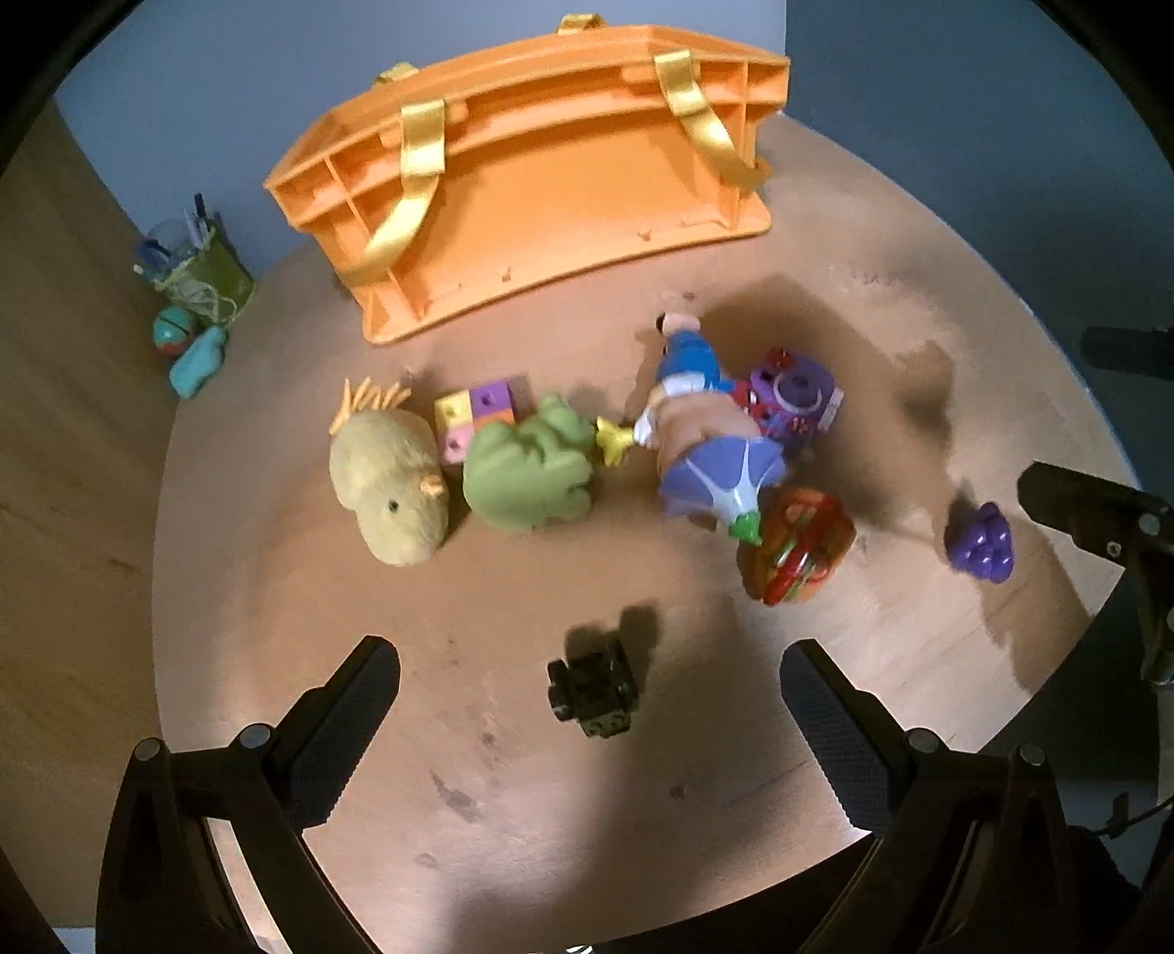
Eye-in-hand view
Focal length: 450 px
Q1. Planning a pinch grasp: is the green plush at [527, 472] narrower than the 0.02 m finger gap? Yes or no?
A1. No

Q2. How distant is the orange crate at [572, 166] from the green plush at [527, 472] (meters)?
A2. About 0.189 m

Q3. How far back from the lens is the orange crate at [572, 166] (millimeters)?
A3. About 207 mm

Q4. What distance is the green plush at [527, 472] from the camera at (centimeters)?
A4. About 16.4 cm

